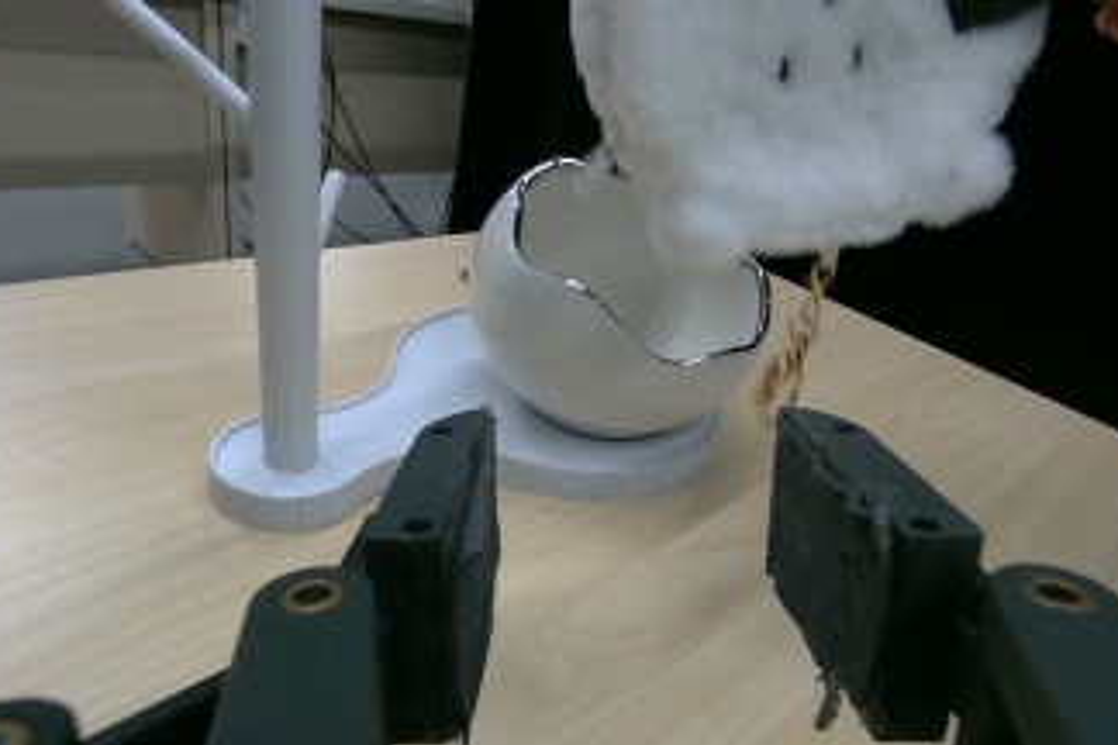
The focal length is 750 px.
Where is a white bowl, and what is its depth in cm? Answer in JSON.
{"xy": [619, 336], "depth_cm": 28.2}
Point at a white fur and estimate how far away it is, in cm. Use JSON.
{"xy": [778, 167], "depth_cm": 21.5}
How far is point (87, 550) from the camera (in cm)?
24.4
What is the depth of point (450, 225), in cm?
162.7
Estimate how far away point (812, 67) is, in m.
0.212
